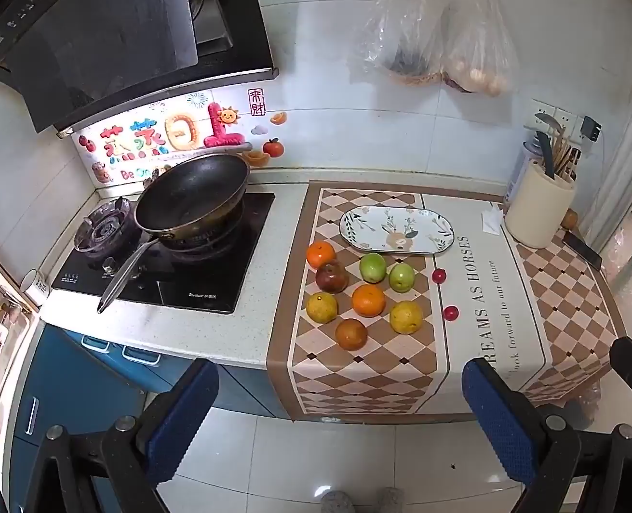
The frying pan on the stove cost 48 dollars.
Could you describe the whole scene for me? This is a kitchen with a frying pan on a black gas stove beneath a dark range hood. Next to it, a covered counter holds assorted round fruits, a patterned plate and a container of utensils. Two dark robot grippers reach in from the lower corners, and plastic bags hang on the tiled wall.
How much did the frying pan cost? 48 dollars
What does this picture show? It shows a kitchen counter with a pan on a stove, a spread of fruit and a plate, with robot grippers in the foreground.
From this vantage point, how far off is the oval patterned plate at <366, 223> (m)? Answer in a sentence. Seen from the camera, the oval patterned plate at <366, 223> lies at a depth of 0.728 meters.
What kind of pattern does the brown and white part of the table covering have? A checkered diamond pattern
